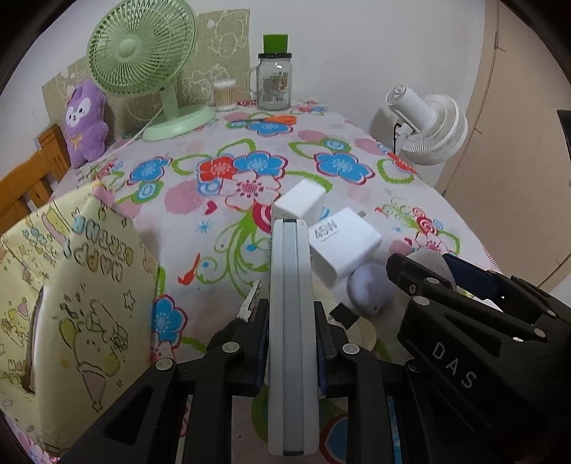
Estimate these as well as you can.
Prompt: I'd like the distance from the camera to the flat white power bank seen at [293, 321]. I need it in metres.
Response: 0.089

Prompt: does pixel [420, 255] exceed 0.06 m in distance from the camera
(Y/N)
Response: Y

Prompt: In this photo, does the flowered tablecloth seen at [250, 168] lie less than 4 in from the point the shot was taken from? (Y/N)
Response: N

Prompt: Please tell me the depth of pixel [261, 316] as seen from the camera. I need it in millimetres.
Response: 94

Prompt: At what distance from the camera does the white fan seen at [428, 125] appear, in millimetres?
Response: 504

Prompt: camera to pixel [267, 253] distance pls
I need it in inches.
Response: 7.3

